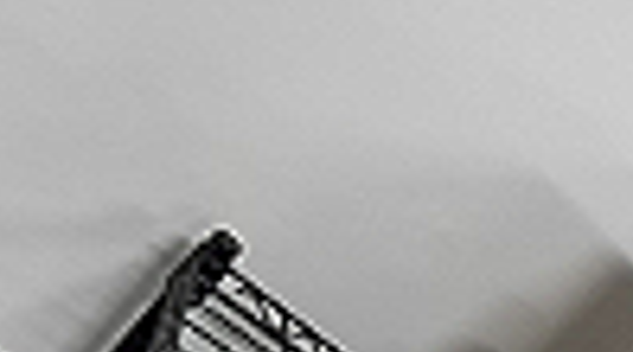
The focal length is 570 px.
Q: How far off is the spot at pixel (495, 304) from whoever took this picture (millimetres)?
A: 544 millimetres or so.
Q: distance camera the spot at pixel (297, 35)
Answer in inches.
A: Maybe 18.0 inches.
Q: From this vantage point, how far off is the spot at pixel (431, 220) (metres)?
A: I'd say 0.513 metres.
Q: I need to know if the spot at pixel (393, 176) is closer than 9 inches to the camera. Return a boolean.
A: false
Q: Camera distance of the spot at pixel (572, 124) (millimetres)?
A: Roughly 497 millimetres.
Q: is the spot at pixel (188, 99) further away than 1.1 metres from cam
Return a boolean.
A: false
